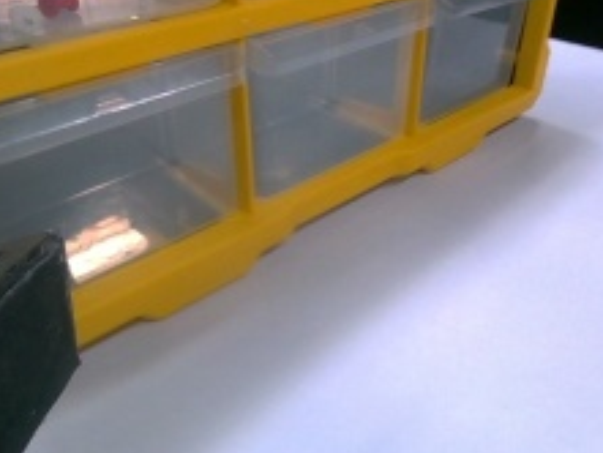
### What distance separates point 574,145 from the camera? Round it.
Around 39 cm.

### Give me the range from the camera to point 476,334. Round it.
Around 24 cm.

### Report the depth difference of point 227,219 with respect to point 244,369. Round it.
Around 4 cm.

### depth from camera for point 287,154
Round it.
Around 28 cm.

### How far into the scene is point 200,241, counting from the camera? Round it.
Around 25 cm.

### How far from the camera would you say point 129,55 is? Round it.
Around 19 cm.

